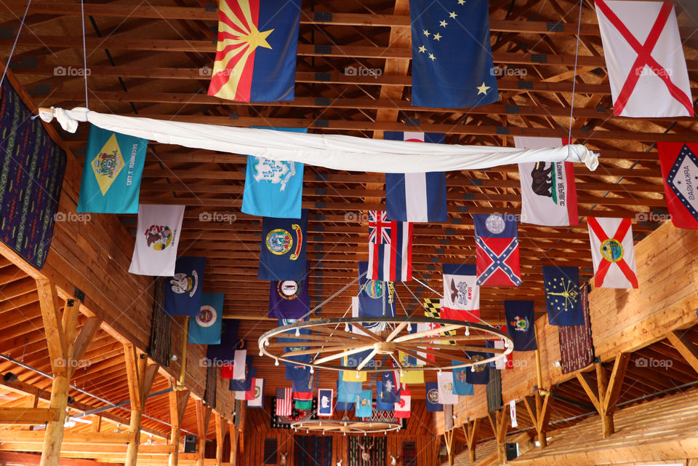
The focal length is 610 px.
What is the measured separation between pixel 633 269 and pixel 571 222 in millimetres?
2726

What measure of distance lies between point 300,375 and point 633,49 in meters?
15.8

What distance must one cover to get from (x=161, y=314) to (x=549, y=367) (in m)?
11.1

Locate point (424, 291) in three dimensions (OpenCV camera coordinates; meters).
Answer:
(2.27, 1.77, 18.31)

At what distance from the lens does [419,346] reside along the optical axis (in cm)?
1183

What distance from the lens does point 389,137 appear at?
9320mm

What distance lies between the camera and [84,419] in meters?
17.4

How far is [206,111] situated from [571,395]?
542 inches

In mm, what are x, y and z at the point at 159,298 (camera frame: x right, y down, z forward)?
(-4594, 1596, 14727)

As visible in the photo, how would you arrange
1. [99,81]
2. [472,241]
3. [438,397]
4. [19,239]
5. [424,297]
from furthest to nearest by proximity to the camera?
[438,397]
[424,297]
[472,241]
[99,81]
[19,239]

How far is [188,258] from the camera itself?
14.3 m

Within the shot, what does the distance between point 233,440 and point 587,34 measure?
81.4 feet

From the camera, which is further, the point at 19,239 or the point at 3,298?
the point at 3,298

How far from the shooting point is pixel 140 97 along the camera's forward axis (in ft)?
28.1

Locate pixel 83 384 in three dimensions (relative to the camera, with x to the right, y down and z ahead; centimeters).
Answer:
(-688, 391, 1573)

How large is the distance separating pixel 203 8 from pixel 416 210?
4063 mm

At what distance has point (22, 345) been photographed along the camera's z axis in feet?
38.1

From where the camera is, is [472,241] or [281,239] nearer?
[281,239]

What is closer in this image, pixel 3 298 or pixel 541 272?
pixel 3 298

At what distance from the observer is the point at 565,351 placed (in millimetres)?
16625

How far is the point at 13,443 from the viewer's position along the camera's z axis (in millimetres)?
15859

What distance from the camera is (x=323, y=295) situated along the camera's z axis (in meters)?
18.4

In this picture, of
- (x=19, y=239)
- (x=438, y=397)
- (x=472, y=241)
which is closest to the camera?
(x=19, y=239)
